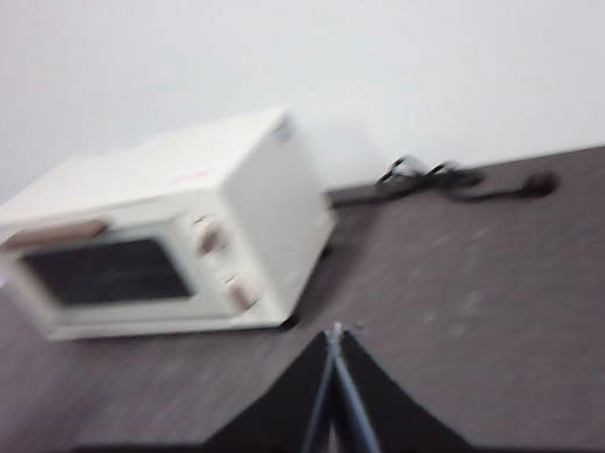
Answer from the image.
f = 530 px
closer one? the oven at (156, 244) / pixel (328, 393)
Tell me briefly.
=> Pixel (328, 393) is closer to the camera.
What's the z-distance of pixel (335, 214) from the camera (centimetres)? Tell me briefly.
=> Depth: 81.6 centimetres.
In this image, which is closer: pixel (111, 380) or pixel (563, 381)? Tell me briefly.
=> It's pixel (563, 381).
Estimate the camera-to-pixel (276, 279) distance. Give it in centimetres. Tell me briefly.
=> Somewhere near 57.2 centimetres.
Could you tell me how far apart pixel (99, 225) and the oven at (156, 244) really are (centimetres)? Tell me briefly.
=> It comes to 5.9 centimetres.
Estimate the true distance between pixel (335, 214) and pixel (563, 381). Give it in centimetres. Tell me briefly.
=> 45.1 centimetres or so.
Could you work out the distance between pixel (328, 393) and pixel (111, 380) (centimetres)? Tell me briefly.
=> Straight line: 60.1 centimetres.
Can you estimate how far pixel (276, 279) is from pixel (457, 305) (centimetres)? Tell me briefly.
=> Close to 19.4 centimetres.
